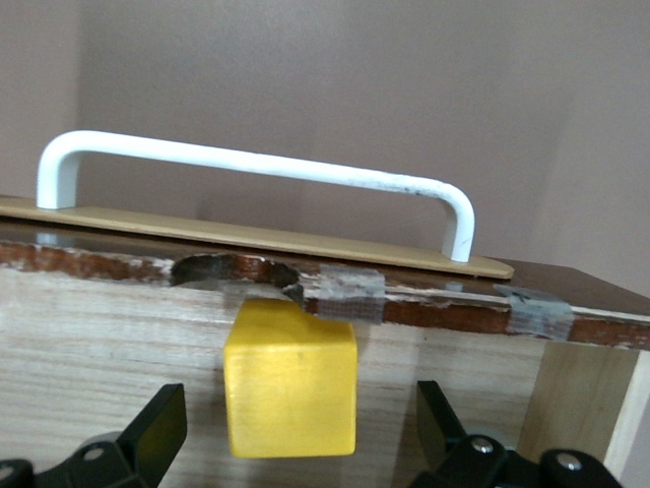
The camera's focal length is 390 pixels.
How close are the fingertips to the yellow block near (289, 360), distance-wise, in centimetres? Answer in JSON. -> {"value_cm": 3.4}
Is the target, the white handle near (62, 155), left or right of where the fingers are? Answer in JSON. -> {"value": "left"}
